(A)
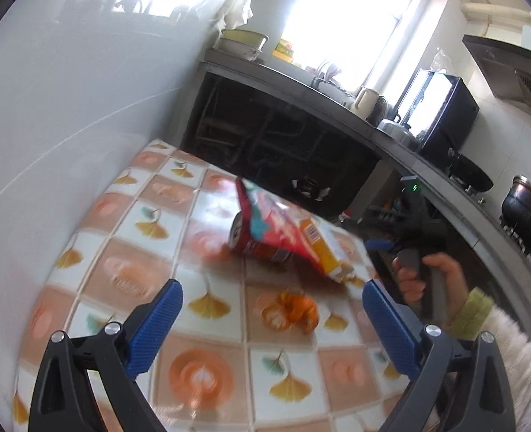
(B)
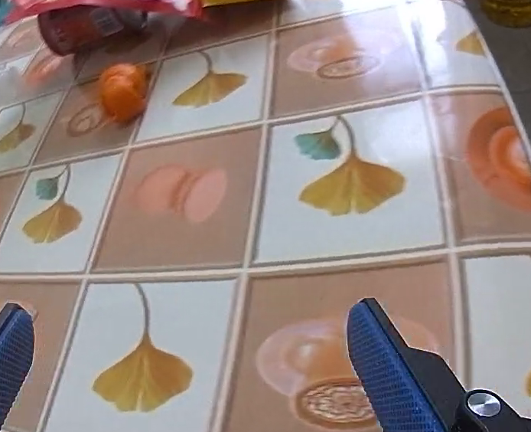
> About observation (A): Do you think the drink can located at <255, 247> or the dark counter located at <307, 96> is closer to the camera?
The drink can
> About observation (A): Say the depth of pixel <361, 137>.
1.080m
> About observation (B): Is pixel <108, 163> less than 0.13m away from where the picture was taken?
Nope
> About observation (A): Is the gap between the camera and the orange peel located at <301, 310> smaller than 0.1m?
Nope
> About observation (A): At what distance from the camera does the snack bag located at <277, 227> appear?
0.282m
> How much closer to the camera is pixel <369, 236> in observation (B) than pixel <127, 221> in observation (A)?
0.072m
